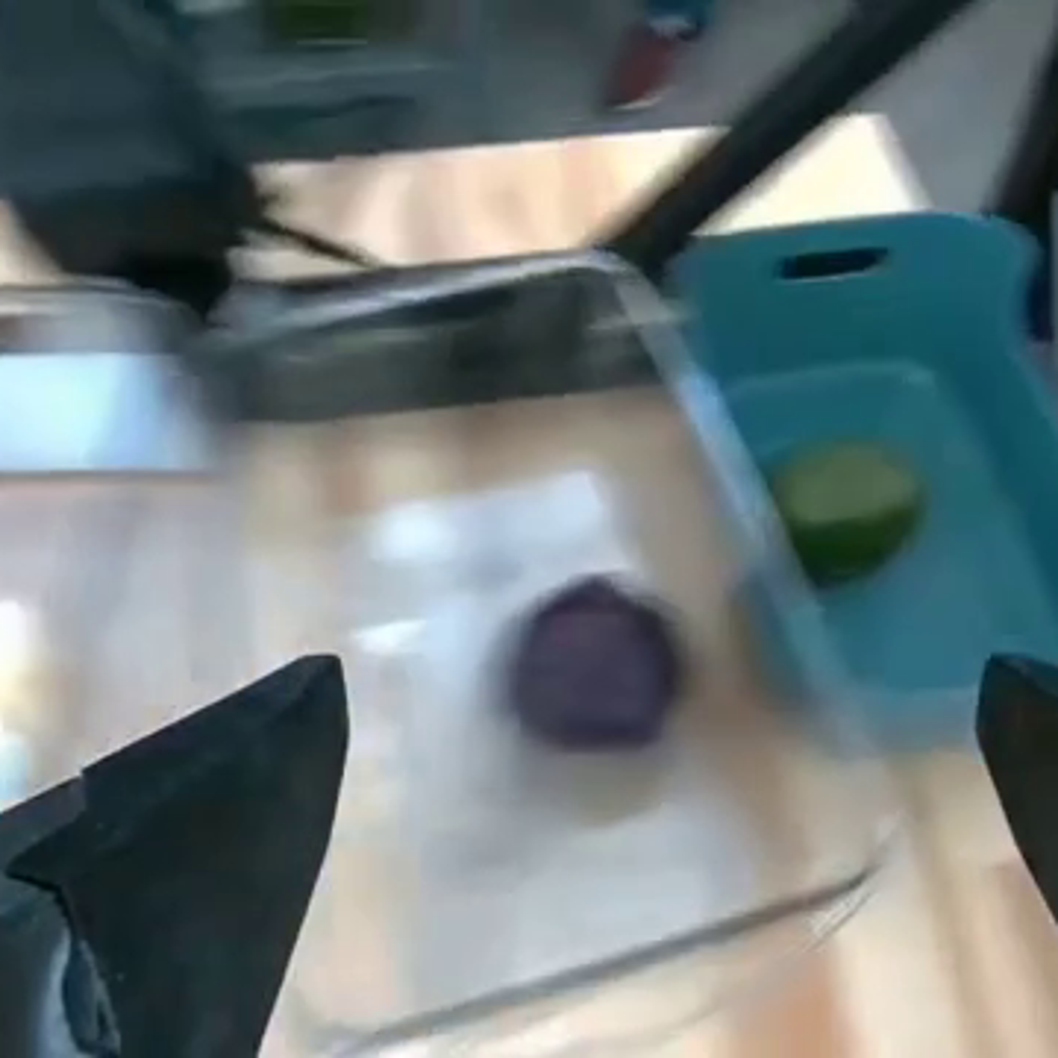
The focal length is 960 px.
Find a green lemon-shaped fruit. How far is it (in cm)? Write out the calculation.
Location: (850, 498)
Edge pixels: (827, 446), (878, 568)
Apparent span = sqrt((878 - 827)^2 + (568 - 446)^2) = 132 px
Actual span ≈ 4.8 cm
Distance from the camera = focal length * actual span / apparent span = 960 * 4.8 / 132 = 34.9 cm
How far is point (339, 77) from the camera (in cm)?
155.5
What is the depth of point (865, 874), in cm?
31.3
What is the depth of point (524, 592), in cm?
37.3
